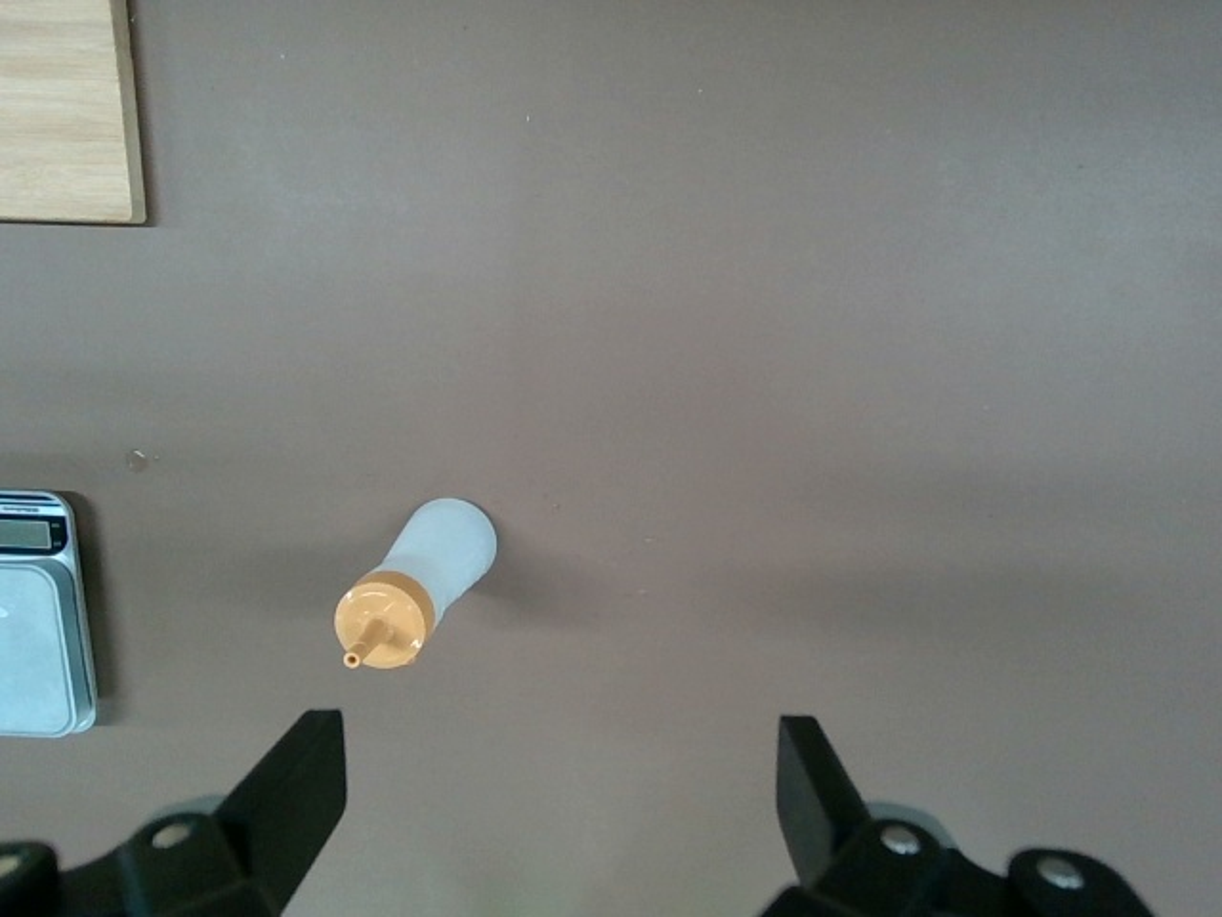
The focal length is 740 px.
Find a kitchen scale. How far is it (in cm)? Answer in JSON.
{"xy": [48, 688], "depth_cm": 57.8}
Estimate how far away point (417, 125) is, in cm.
50.9
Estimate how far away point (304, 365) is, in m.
0.549
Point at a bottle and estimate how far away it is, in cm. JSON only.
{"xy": [443, 549], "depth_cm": 48.5}
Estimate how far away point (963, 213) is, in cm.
50.5
